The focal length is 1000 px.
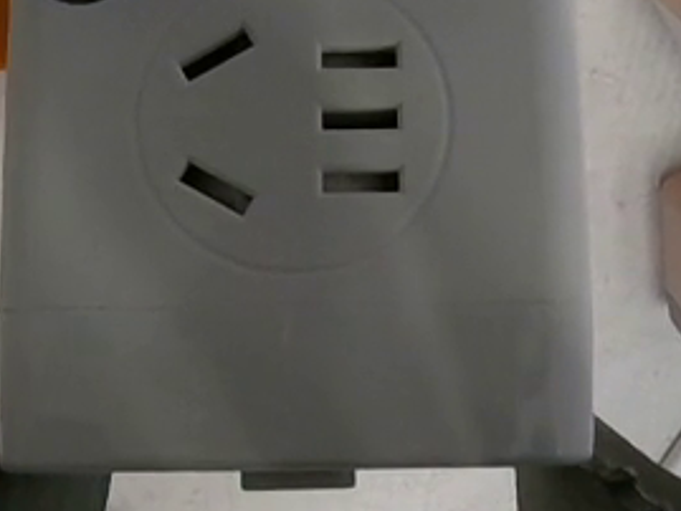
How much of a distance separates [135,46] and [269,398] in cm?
3.7

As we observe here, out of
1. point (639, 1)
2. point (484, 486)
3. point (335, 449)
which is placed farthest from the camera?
point (484, 486)

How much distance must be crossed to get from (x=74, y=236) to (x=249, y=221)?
0.67 inches

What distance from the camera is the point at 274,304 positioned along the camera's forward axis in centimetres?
9.5

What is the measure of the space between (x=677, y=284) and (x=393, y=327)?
156 millimetres

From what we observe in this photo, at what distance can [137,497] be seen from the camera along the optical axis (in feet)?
0.85

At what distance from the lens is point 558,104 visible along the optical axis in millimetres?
98

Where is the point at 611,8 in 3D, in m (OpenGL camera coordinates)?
(0.054, 0.049, -0.198)

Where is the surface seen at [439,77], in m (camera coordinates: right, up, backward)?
(0.010, 0.017, -0.098)

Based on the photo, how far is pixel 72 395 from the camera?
9.5cm

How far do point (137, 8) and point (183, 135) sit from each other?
14 mm

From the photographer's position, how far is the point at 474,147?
0.10 meters

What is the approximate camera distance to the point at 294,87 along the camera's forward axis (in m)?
0.10

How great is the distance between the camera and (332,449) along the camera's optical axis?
9.3 centimetres

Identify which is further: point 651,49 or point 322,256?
point 651,49

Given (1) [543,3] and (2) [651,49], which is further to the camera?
(2) [651,49]

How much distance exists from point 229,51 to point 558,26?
33mm

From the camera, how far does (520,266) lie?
0.311 feet

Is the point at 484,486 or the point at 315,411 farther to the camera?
the point at 484,486

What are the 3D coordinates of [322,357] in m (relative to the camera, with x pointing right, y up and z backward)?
(-0.002, -0.010, -0.094)

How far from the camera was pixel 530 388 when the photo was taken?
9.3cm

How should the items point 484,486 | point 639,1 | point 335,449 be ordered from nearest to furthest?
point 335,449 < point 639,1 < point 484,486

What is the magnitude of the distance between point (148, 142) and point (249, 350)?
0.02m
